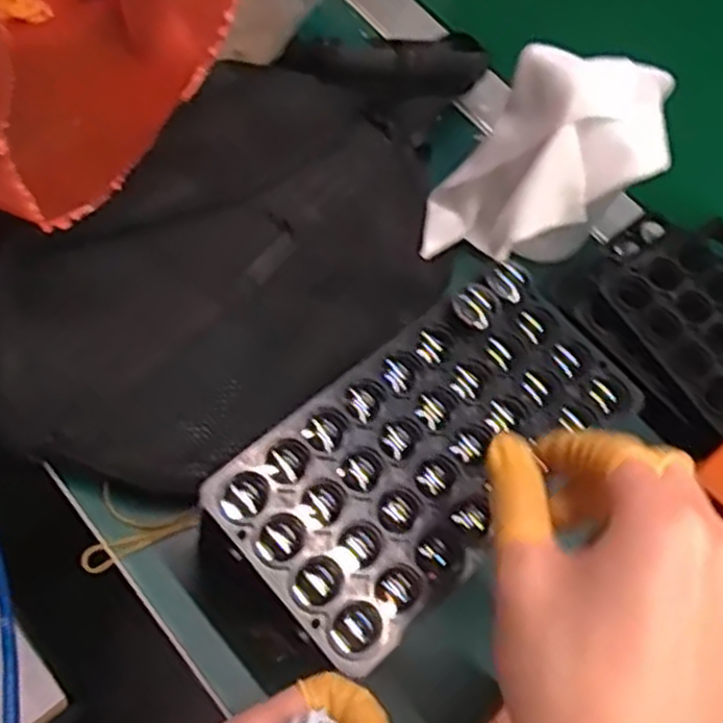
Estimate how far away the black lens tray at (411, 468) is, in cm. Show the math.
Edges: (271, 594), (562, 315)
True size ~ 18.1 cm
Apparent size = sqrt((562 - 271)**2 + (594 - 315)**2) = 403 px
Focal length ~ 830 px
Depth = focal length * true size / apparent size = 830 * 18.1 / 403 = 37.3 cm
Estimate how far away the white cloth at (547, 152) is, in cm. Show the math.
Edges: (420, 254), (672, 78)
True size ~ 16.6 cm
Apparent size = sqrt((672 - 420)**2 + (254 - 78)**2) = 307 px
Depth = focal length * true size / apparent size = 830 * 16.6 / 307 = 44.9 cm
